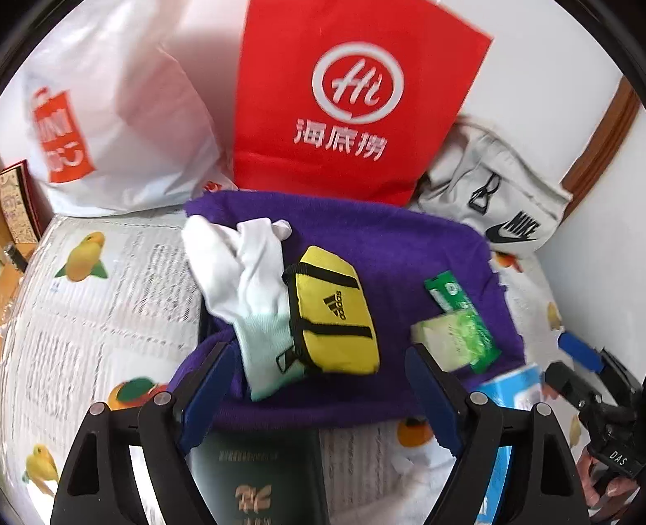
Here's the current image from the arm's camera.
Camera distance of the dark green booklet at <259, 483>?
89 millimeters
Given 600 millimeters, is the purple fleece cloth at <399, 248> nearer the camera than that? Write 1 for yes and 0 for no.
1
Pixel <344, 232> and pixel <494, 382>: which one is nearer to the camera?
Pixel <494, 382>
Kindly provide the distance between the dark green booklet at <259, 483> and the purple fleece cloth at <399, 248>.
275 millimeters
Pixel <423, 323> vs pixel <271, 178>: is the first one nearer the camera? Write 1 for yes and 0 for no.
1
How far is it from pixel <344, 232> over to pixel <313, 268>?
95 millimeters
Camera distance of pixel <253, 401>?
155 millimeters
need distance pixel <494, 382> to pixel <271, 178>
316 millimeters
